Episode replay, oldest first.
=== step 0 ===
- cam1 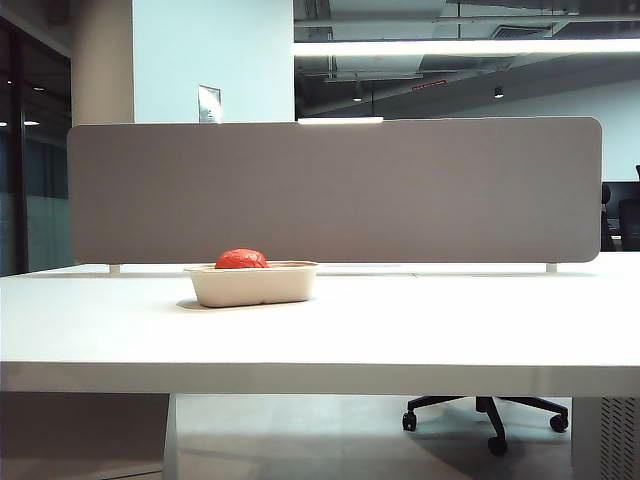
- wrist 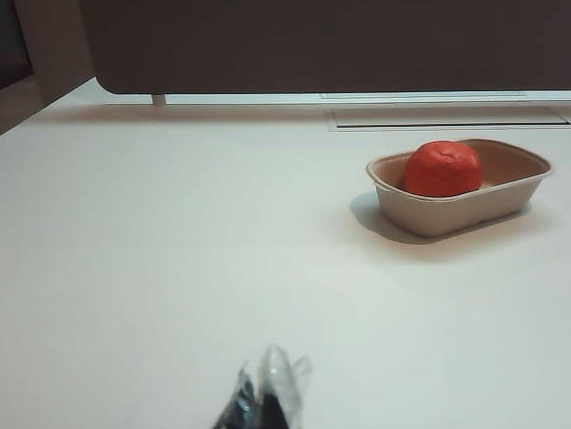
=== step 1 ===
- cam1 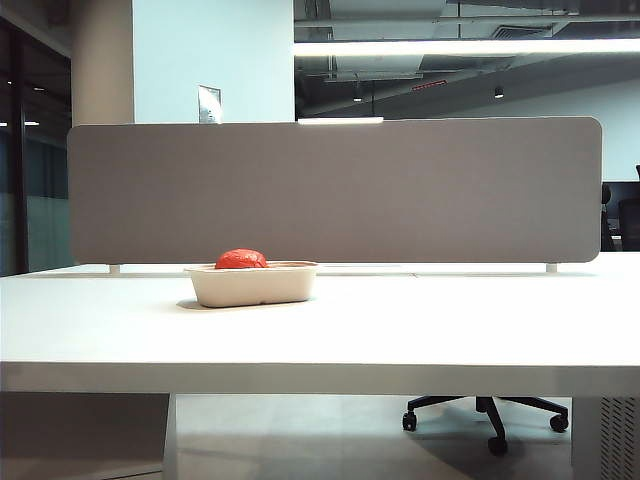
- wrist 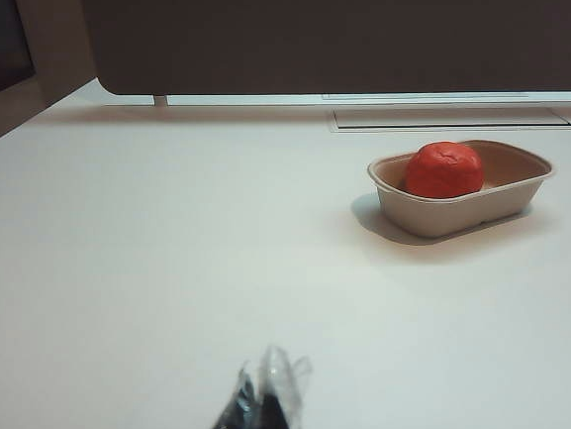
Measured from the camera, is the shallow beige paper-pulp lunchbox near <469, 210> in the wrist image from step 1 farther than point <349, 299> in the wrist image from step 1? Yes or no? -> Yes
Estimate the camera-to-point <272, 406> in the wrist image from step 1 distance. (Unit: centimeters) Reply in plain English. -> Along the camera's viewing axis, point <272, 406> in the wrist image from step 1 is 26.9 cm out.
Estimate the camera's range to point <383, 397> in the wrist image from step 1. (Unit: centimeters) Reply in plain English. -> The z-distance from the camera to point <383, 397> in the wrist image from step 1 is 27.2 cm.
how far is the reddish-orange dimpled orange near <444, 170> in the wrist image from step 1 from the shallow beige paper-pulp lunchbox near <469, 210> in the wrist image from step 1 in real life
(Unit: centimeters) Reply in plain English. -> The 3D distance between the shallow beige paper-pulp lunchbox near <469, 210> in the wrist image from step 1 and the reddish-orange dimpled orange near <444, 170> in the wrist image from step 1 comes to 4.3 cm.
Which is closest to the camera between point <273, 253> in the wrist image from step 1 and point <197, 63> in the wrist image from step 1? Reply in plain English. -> Of point <273, 253> in the wrist image from step 1 and point <197, 63> in the wrist image from step 1, the camera is closer to point <273, 253> in the wrist image from step 1.
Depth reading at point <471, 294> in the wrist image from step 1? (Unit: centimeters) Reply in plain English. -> From the lens, point <471, 294> in the wrist image from step 1 is about 35.3 cm away.
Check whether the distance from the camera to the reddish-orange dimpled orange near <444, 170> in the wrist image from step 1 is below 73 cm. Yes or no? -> Yes
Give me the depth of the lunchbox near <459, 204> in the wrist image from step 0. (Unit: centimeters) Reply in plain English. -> The lunchbox near <459, 204> in the wrist image from step 0 sits 39.8 cm from the camera.
